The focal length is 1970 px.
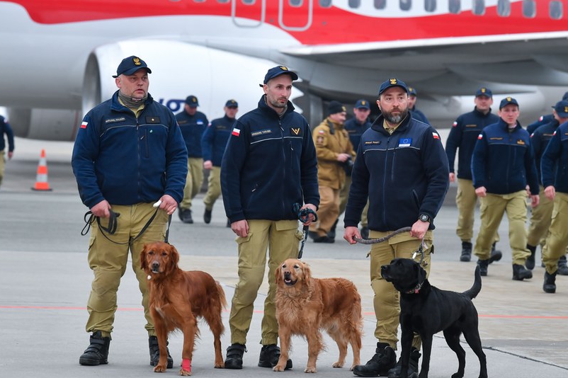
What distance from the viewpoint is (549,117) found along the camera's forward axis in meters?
23.8

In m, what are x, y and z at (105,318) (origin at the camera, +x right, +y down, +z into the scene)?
(-1.09, 0.79, 12.02)

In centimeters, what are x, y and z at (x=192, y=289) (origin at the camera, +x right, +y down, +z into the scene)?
(-53, 59, 1154)

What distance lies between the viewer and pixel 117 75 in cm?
1229

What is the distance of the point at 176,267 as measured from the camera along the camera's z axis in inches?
444

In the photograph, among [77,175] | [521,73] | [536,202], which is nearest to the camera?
[77,175]

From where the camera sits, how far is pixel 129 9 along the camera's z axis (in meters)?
35.0

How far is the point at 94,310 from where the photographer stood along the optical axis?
12.0 metres

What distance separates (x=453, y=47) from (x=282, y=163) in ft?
74.7

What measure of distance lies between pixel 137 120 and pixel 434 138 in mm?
1832

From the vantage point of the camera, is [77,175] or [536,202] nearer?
[77,175]

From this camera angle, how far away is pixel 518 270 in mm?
20125

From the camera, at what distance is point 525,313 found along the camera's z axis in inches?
640

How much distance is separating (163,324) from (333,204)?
13.4 m

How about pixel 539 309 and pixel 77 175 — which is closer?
pixel 77 175

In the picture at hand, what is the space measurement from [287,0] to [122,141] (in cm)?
2463

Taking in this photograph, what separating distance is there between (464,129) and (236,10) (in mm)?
13541

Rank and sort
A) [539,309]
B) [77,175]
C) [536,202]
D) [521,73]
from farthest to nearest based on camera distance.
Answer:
[521,73] → [536,202] → [539,309] → [77,175]

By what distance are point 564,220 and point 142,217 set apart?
7228 millimetres

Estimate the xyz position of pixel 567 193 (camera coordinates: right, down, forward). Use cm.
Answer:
(265, 4, 1839)

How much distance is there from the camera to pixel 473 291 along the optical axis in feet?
39.1

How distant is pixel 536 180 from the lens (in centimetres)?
2013
